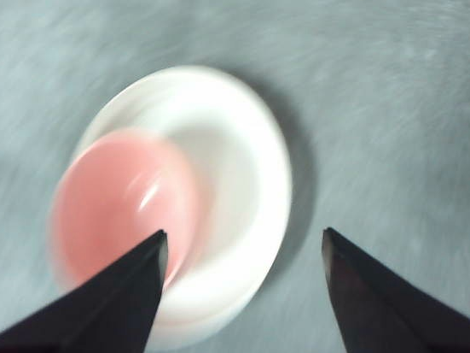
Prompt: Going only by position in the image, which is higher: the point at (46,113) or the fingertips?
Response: The point at (46,113) is higher in the image.

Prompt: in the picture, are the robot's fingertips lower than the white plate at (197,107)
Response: Yes.

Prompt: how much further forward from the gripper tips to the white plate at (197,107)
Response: Approx. 19.5 centimeters.

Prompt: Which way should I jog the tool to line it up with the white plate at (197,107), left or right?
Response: That's left.

